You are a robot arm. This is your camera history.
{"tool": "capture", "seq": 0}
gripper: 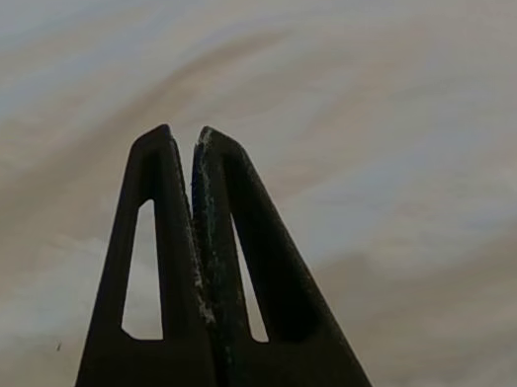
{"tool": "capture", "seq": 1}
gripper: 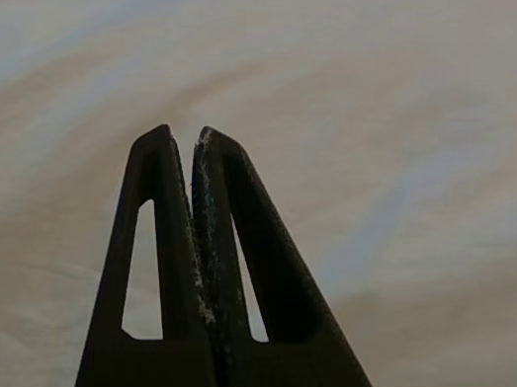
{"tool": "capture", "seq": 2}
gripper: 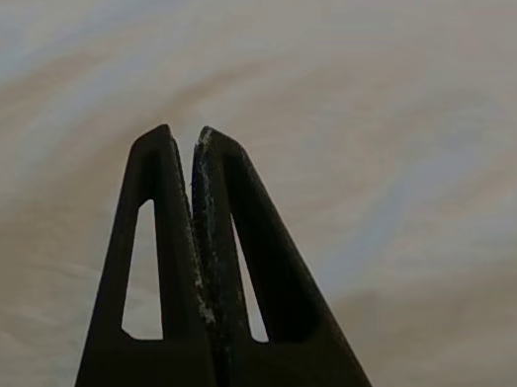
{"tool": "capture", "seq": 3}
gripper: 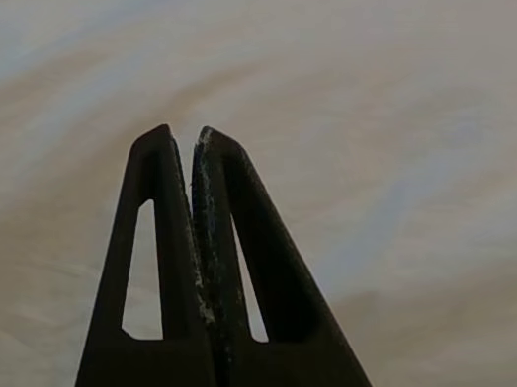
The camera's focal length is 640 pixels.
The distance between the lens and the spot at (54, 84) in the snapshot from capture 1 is 33.6 centimeters.
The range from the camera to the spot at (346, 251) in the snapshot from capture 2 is 32.3 centimeters.
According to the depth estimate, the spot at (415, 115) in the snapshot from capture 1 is 35.4 centimeters from the camera.
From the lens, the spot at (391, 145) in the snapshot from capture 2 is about 34.6 centimeters away.
